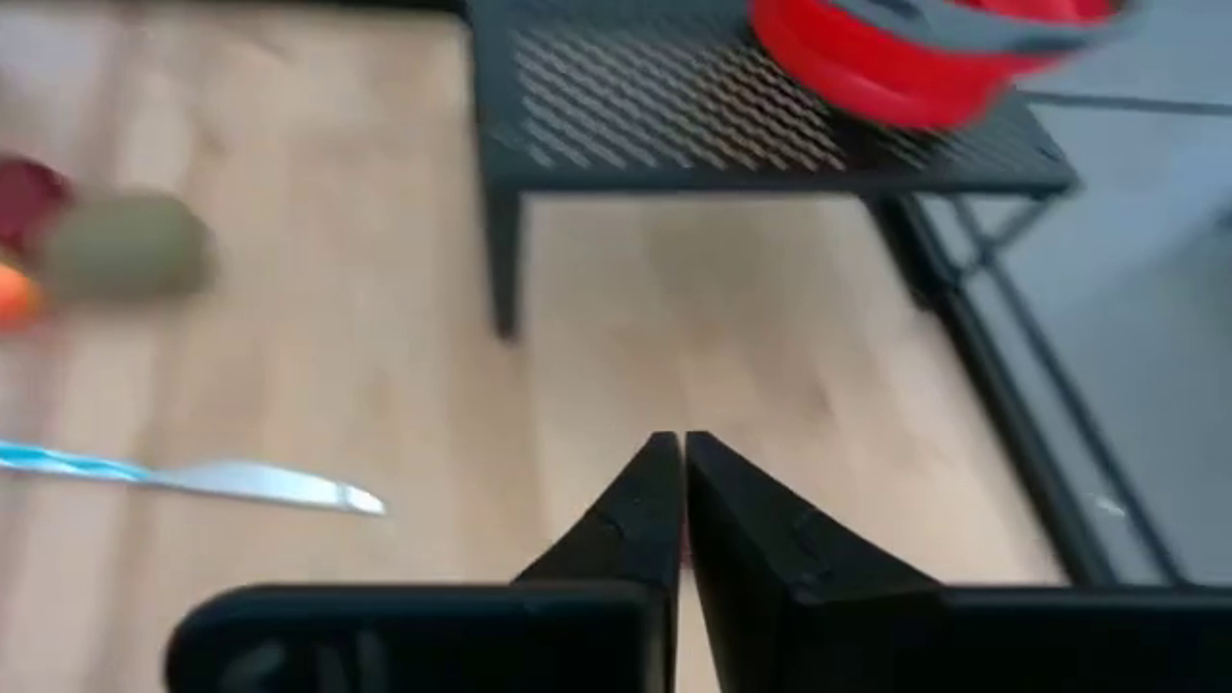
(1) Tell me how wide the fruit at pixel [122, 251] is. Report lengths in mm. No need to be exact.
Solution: 53
